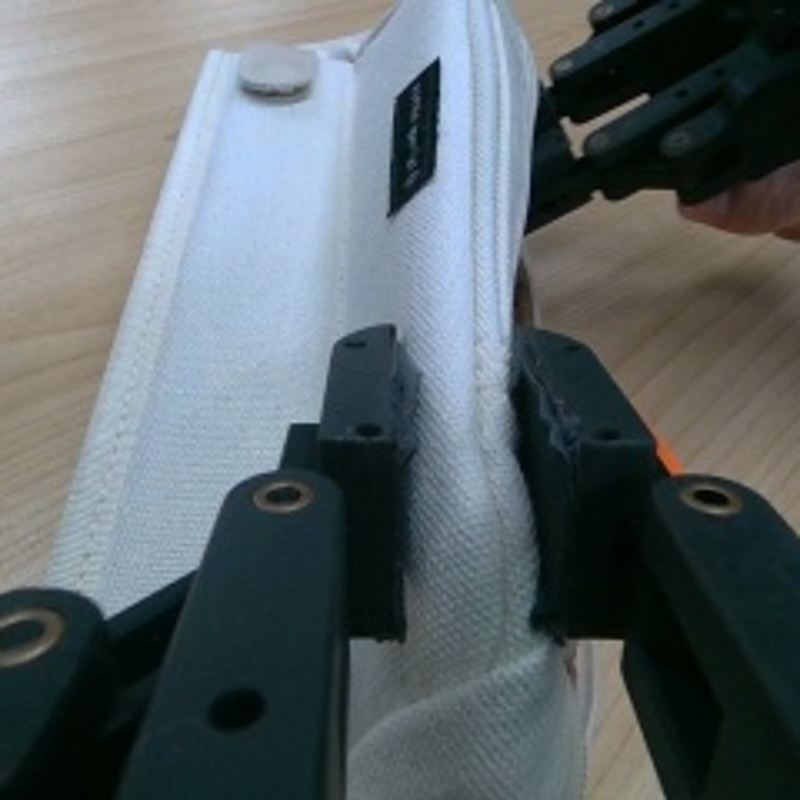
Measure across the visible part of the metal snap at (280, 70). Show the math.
Actual span: about 2.6 cm
Edges: (238, 70), (315, 70)
Span in pixels = 315 - 238 = 77 px
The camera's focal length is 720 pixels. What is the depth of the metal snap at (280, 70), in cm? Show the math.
Distance from the camera = focal length * actual span / span in pixels = 720 * 2.6 / 77 = 24.3 cm
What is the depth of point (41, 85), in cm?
24.8
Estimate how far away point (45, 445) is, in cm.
17.4
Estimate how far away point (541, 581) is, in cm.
9.3
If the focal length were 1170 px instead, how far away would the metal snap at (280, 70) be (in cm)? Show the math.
Distance from the camera = focal length * actual span / span in pixels = 1170 * 2.6 / 77 = 39.5 cm
